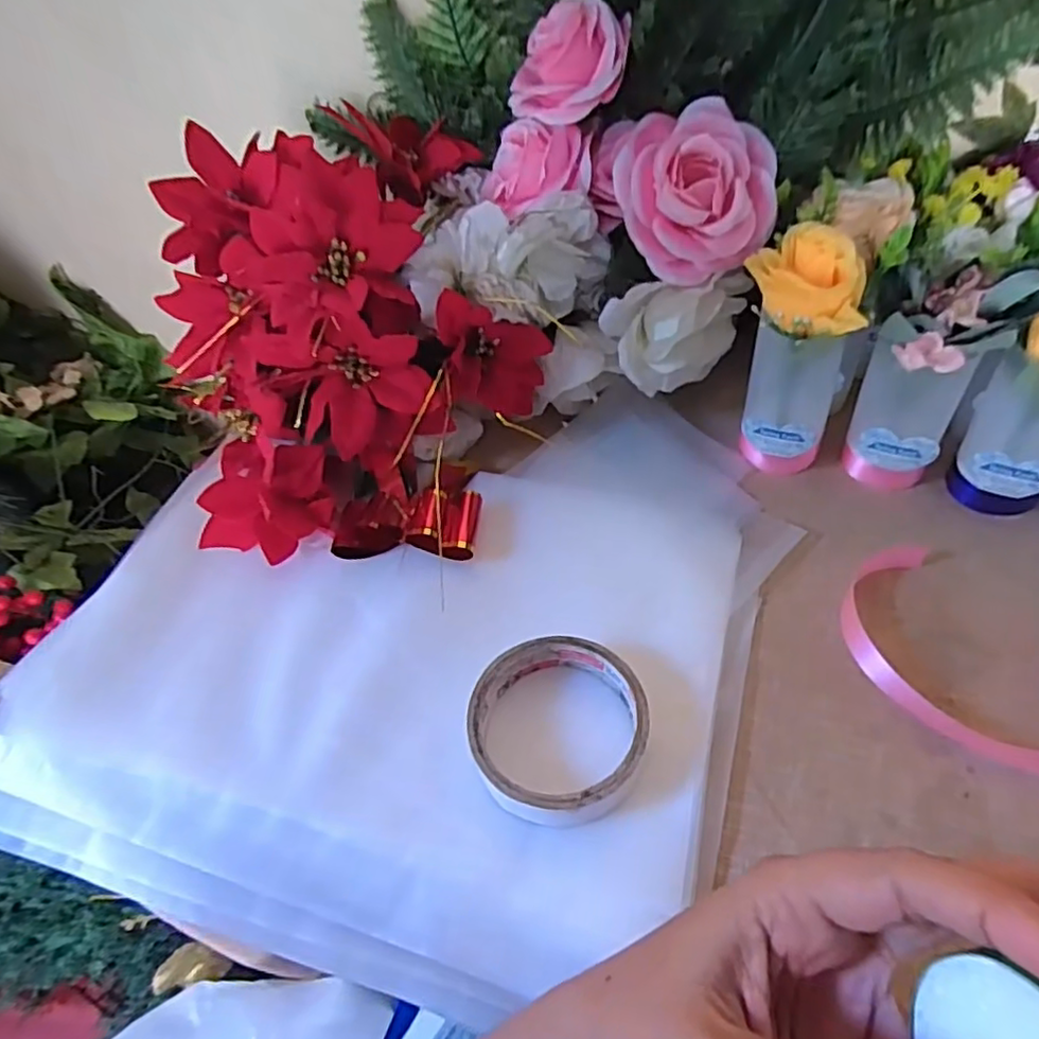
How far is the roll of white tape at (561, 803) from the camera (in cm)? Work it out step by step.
Edges: (557, 636), (557, 826)
Actual span ≈ 9.3 cm
Apparent span = 826 − 636 = 190 px
Focal length ≈ 660 px
Distance = focal length × actual span ÷ apparent span = 660 × 9.3 ÷ 190 = 32.3 cm
